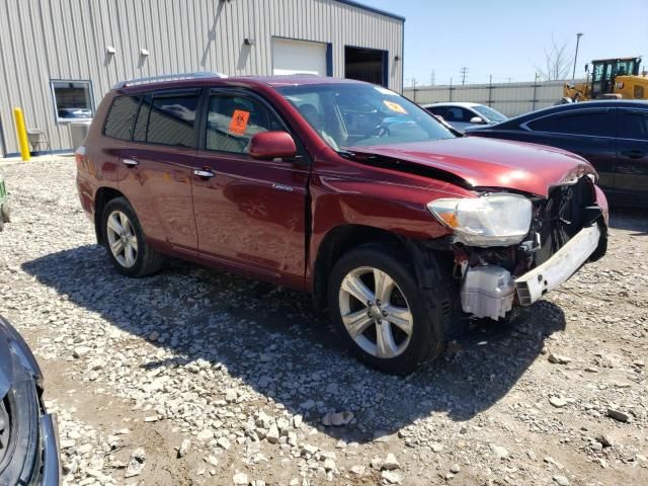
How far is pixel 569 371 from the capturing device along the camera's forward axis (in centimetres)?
333

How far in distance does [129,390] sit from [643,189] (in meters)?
6.50

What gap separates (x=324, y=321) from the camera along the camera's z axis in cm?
413

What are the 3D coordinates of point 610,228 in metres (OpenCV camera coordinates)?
(3.60, -0.18, 6.74)

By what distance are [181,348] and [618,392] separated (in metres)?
2.81

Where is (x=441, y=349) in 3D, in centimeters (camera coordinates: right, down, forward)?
(69, 63, 314)

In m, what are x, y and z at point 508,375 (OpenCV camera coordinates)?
(1.14, 0.81, 3.29)

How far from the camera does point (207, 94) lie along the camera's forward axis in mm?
4270

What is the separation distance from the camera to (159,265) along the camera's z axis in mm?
5230

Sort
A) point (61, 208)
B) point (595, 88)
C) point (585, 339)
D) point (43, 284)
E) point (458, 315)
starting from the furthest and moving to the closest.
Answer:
1. point (595, 88)
2. point (61, 208)
3. point (43, 284)
4. point (585, 339)
5. point (458, 315)

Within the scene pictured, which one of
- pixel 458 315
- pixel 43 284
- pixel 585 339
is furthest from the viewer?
pixel 43 284

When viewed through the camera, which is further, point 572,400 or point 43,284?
point 43,284

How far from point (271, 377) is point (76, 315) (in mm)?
2073

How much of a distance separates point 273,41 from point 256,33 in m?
0.98

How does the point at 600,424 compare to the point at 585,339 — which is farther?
the point at 585,339

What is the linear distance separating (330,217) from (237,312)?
1490 millimetres

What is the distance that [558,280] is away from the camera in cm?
308

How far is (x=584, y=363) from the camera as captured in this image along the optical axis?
340cm

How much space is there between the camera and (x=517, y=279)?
9.37 ft

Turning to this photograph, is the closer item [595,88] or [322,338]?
[322,338]

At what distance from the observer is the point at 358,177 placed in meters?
3.21

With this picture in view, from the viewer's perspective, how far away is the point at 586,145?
7133mm

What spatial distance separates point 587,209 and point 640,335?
0.97 m
